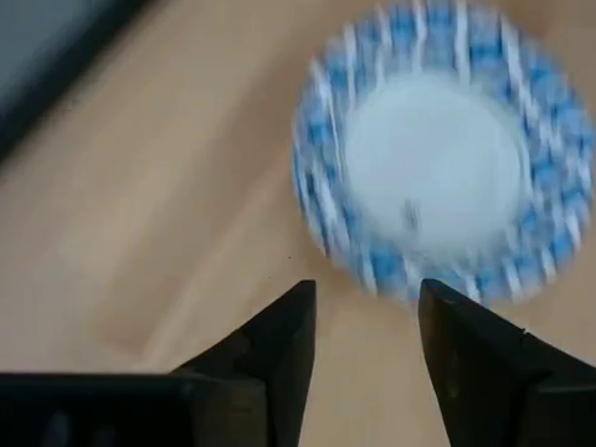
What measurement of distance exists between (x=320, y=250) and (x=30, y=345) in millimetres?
194

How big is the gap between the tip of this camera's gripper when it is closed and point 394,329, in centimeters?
18.8

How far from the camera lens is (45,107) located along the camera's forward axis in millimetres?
305

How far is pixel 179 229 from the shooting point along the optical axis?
29.3 cm

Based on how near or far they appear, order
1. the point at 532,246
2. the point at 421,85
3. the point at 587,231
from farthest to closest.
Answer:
the point at 587,231 > the point at 421,85 > the point at 532,246

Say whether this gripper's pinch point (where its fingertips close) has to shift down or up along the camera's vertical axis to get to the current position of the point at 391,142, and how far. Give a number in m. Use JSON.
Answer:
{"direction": "up", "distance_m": 0.078}

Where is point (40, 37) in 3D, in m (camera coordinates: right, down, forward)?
(-0.197, -0.143, 0.329)

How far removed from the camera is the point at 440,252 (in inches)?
10.20

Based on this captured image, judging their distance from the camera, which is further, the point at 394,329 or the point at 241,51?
the point at 241,51

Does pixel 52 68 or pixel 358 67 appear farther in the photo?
pixel 52 68

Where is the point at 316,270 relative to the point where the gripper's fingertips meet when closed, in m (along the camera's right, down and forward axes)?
(-0.006, 0.013, 0.183)

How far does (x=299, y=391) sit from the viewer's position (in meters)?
0.082

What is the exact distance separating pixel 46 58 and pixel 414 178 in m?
0.285

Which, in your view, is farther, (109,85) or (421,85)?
(109,85)

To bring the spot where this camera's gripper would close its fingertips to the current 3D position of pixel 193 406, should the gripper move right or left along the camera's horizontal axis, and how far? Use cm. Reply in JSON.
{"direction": "left", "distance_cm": 2.9}

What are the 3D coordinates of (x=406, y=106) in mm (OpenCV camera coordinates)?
(79, -85, 285)

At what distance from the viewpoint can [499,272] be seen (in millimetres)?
236

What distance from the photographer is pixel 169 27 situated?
0.345 meters

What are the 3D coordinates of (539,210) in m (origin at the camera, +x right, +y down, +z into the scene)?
(0.162, -0.009, 0.255)

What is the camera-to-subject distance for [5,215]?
28.8 centimetres

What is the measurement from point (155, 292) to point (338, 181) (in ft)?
0.468

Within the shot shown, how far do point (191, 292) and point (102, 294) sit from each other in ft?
0.186

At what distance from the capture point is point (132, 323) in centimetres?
27.1

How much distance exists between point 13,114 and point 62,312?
0.463 feet

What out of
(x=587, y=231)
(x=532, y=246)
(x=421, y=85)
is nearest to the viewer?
(x=532, y=246)

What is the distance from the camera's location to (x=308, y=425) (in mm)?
259

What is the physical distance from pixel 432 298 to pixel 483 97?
9.48 inches
